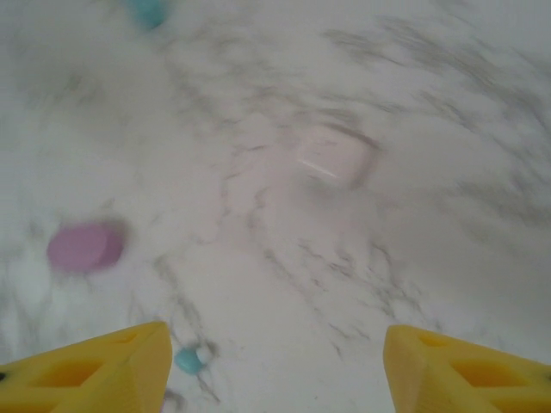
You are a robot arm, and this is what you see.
(1) Compare point (x=100, y=86) with the teal earbud at (x=190, y=360): which one is closer to the camera? Tell me briefly.
Solution: Closer: the teal earbud at (x=190, y=360)
(2) distance camera the white case at (x=335, y=157)
Tell me briefly.
Solution: Looks like 0.27 m.
(3) Where along the depth axis is point (x=516, y=272), counting from the camera? Answer in a sentence.
Solution: That's 0.23 m.
(4) Which is closer: point (x=276, y=298), point (x=127, y=52)? Answer in a sentence.
Solution: Point (x=276, y=298) is closest.
(5) Can you tell me whether point (x=88, y=76) or point (x=70, y=322) is closer to the camera? Answer in a sentence.
Solution: Point (x=70, y=322) is in front.
(6) What's the camera's distance to point (x=465, y=204)? Tell me briefly.
Solution: 0.25 m.
(7) The teal earbud at (x=190, y=360) is how far from the white case at (x=335, y=157)? Tell me briefly.
Solution: roughly 0.19 m
